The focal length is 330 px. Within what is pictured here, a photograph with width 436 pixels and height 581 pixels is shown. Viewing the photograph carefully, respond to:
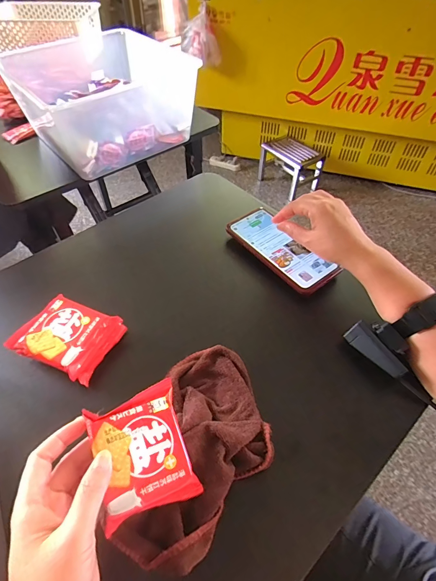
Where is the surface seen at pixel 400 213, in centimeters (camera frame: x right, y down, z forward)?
(117.5, -49.5, 212.1)

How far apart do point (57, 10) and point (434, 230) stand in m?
2.080

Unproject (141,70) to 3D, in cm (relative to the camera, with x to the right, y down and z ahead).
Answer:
(-18.0, -51.5, 76.6)

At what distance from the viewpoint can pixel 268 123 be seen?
2230 mm

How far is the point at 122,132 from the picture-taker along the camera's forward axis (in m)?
0.619

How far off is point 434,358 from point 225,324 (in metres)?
0.553

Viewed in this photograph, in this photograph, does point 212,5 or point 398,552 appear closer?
point 398,552

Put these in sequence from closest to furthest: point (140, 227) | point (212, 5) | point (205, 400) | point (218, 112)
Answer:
1. point (205, 400)
2. point (140, 227)
3. point (212, 5)
4. point (218, 112)

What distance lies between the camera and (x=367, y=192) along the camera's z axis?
7.617 ft

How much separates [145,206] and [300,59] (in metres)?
1.577

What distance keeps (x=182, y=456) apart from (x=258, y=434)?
79mm

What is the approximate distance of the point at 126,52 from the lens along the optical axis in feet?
2.533

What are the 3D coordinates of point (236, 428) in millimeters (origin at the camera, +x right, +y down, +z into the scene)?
(17, 131, 311)

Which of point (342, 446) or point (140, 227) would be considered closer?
point (342, 446)

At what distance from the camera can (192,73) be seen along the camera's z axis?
63.5cm

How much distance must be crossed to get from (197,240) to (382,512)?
2.002 ft

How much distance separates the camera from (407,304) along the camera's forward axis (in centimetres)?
35.9

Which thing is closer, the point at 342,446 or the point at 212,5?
the point at 342,446

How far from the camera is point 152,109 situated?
2.255ft

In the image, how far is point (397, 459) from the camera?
39.71 inches

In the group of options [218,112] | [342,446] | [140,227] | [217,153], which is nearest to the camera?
[342,446]

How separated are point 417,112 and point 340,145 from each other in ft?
1.532

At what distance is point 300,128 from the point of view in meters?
2.183
